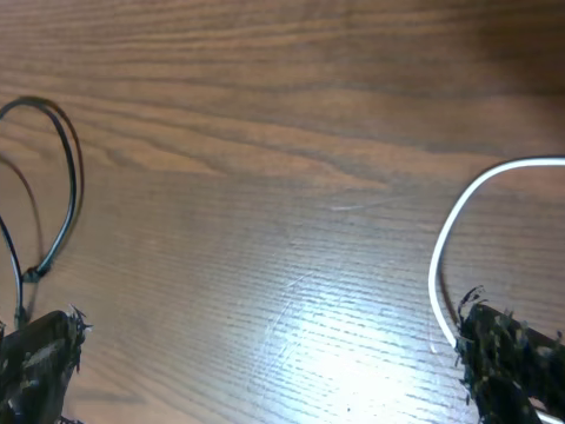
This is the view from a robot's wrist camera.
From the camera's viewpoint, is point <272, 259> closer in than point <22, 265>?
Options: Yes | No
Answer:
Yes
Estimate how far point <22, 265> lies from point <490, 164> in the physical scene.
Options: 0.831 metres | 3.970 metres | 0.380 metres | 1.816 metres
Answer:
0.380 metres
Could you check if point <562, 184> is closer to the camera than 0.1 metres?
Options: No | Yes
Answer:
No
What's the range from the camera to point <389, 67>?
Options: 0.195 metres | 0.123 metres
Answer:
0.195 metres
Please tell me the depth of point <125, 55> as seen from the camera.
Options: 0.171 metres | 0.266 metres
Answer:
0.266 metres
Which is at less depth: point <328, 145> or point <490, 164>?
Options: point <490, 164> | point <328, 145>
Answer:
point <490, 164>
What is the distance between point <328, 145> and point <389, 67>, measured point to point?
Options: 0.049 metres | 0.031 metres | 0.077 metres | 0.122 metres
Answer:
0.049 metres
